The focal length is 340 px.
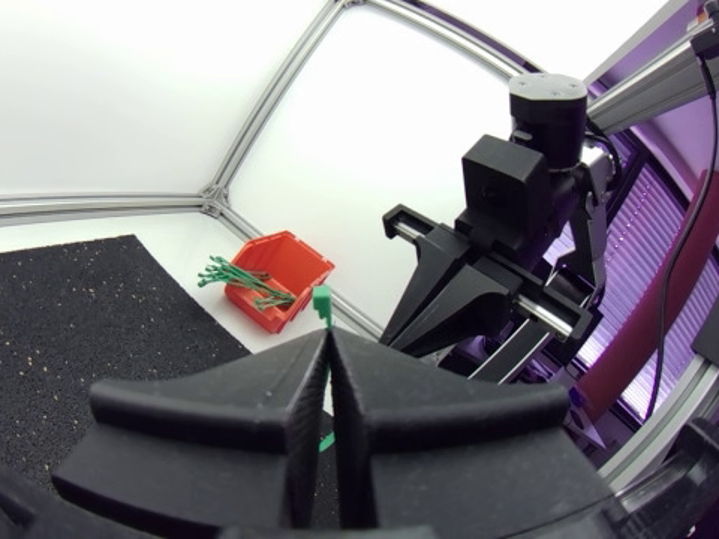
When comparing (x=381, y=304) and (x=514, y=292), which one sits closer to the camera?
(x=514, y=292)

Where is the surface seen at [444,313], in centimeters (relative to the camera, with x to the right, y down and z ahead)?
(4.6, 2.4, 17.9)

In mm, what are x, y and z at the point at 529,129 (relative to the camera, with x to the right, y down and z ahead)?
(120, -93, 200)

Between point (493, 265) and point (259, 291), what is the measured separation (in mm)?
510

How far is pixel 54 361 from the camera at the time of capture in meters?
0.255

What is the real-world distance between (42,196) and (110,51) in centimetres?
27.9

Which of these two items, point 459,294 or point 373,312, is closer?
point 459,294

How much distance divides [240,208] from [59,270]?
0.599m

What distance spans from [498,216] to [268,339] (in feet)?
1.662

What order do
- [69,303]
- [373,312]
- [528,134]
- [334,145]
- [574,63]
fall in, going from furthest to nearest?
[373,312], [334,145], [574,63], [69,303], [528,134]

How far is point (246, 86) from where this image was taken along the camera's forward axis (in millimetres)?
734

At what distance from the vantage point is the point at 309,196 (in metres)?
0.864

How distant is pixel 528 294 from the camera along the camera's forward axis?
0.598 feet

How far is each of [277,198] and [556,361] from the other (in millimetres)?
1805

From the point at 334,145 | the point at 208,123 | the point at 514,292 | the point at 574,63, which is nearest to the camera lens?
the point at 514,292

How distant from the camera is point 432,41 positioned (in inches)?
28.30

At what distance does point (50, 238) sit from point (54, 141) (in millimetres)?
168

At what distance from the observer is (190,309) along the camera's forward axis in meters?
0.507

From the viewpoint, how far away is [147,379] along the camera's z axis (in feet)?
1.129

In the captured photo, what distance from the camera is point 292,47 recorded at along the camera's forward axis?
0.764 metres

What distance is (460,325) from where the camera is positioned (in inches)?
7.76

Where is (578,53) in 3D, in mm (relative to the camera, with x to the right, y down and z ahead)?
(443, -403, 458)

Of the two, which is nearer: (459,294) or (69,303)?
(459,294)
